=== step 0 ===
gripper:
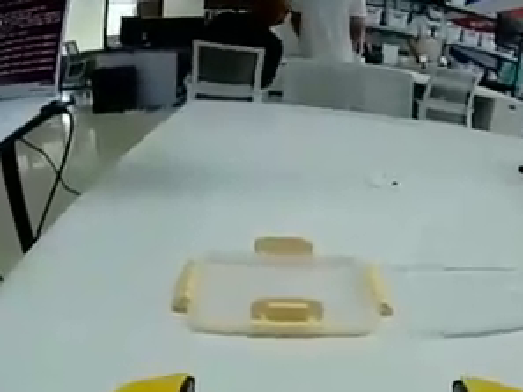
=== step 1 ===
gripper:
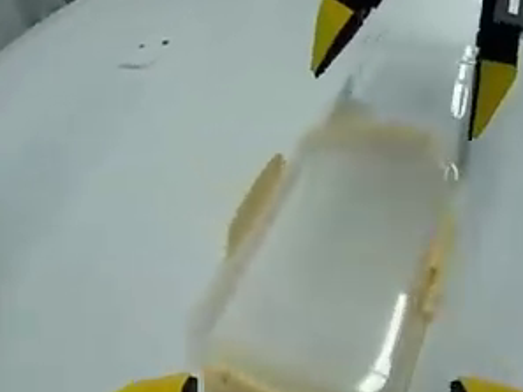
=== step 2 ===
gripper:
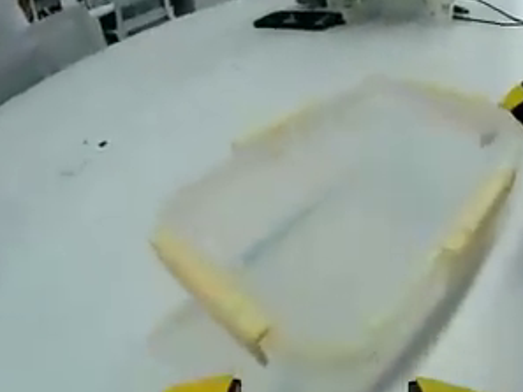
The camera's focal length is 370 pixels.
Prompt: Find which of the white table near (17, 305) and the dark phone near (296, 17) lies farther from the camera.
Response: the dark phone

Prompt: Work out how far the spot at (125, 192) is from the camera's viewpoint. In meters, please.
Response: 0.30 metres

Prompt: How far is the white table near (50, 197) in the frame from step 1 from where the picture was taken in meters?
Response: 0.28 metres

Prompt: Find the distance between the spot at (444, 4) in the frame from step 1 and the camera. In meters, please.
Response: 0.42 metres

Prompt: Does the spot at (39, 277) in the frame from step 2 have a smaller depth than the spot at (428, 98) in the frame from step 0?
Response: yes

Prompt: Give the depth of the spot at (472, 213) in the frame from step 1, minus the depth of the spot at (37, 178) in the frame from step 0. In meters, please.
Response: -2.39 metres

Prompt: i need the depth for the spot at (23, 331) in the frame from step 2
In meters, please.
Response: 0.20 metres

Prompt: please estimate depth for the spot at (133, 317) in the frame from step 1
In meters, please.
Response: 0.20 metres

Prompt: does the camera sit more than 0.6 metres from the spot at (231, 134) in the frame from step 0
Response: yes

